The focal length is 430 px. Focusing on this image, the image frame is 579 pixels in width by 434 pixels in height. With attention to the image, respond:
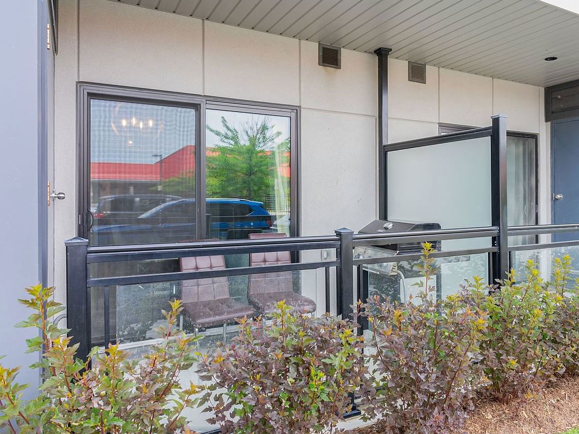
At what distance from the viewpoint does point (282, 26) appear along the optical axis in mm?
3825

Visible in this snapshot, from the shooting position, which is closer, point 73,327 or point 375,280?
point 73,327

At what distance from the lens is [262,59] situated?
399cm

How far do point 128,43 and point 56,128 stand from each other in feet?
2.84

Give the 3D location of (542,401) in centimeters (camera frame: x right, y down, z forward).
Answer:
(142, 104, 226)

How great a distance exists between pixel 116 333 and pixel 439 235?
1757 millimetres

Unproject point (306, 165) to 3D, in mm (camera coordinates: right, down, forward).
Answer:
(187, -510, 4196)

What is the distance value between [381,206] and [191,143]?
6.62ft

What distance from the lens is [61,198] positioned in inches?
127

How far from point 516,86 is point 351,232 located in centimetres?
445

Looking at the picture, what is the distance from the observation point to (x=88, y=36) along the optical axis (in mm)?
3417

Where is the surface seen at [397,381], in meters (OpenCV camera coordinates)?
(0.50, 0.75, 1.93)

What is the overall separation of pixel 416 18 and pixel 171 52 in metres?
2.07

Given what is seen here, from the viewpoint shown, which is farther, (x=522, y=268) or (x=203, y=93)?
(x=203, y=93)

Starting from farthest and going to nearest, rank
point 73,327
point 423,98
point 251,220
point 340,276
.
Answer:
point 423,98
point 251,220
point 340,276
point 73,327

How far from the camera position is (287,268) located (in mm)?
2118

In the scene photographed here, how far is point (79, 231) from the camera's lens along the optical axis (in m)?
3.43

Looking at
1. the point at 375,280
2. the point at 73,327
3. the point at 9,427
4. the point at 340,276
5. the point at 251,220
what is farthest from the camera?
the point at 251,220

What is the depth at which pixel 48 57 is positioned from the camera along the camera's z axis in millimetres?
2304

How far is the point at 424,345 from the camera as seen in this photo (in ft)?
6.39

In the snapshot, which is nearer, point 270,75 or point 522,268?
point 522,268

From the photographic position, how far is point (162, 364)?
1.56 m

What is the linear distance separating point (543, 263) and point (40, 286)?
120 inches
